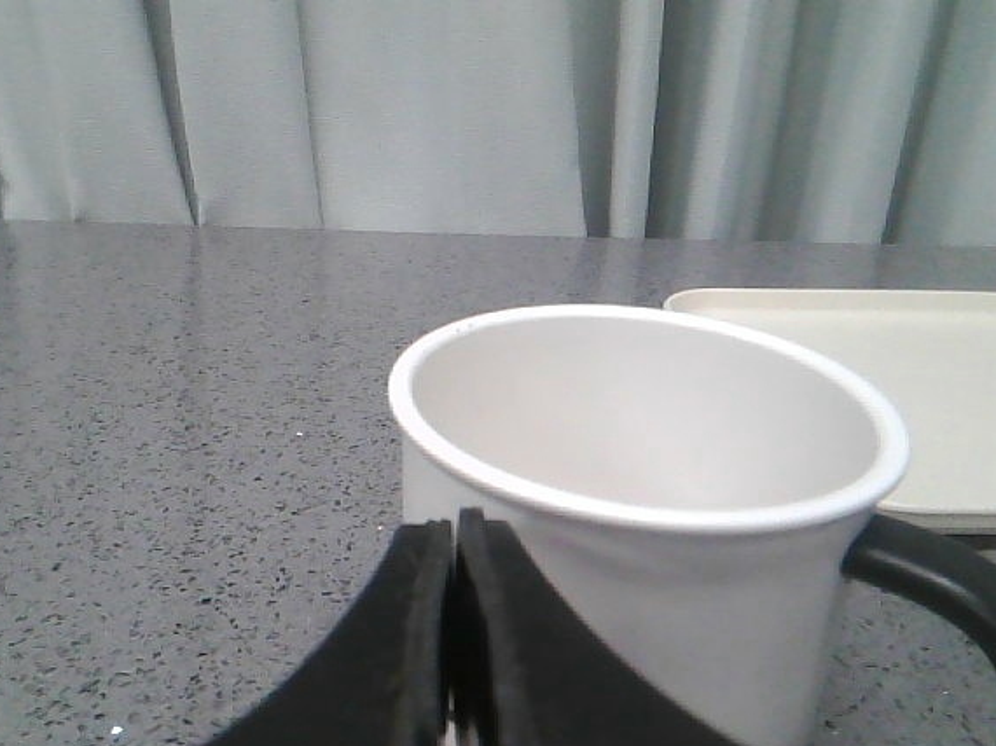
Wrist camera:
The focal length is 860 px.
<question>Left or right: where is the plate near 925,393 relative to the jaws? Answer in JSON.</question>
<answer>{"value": "right"}</answer>
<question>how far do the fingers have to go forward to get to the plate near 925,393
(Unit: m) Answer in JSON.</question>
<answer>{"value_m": 0.248}</answer>
